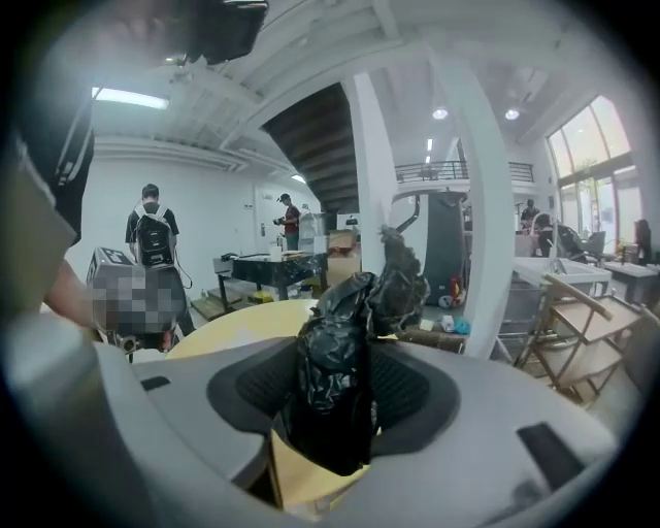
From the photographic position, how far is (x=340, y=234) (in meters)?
1.86

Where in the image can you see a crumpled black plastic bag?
(344, 340)

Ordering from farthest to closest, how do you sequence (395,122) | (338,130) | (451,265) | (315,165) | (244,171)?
(395,122) → (244,171) → (315,165) → (338,130) → (451,265)

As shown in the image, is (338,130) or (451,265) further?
(338,130)

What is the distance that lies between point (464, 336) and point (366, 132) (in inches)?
70.61

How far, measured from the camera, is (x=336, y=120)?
1.64 metres

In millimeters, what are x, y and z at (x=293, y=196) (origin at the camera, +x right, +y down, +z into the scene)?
(-1130, -1898, 4380)

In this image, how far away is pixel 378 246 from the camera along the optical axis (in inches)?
56.38

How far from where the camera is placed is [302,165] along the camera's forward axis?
245.1 cm

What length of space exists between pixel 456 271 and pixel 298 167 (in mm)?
2776

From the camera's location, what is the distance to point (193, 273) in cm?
218.7

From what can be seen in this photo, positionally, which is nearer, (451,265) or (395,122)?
(451,265)

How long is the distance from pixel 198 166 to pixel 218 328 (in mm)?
3265

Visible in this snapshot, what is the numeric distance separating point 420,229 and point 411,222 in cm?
9.7

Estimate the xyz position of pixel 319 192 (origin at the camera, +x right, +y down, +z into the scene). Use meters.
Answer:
(-0.245, -1.370, 2.993)

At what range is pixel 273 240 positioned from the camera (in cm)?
385.6

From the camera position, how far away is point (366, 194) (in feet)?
3.90

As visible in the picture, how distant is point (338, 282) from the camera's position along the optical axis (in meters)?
1.36
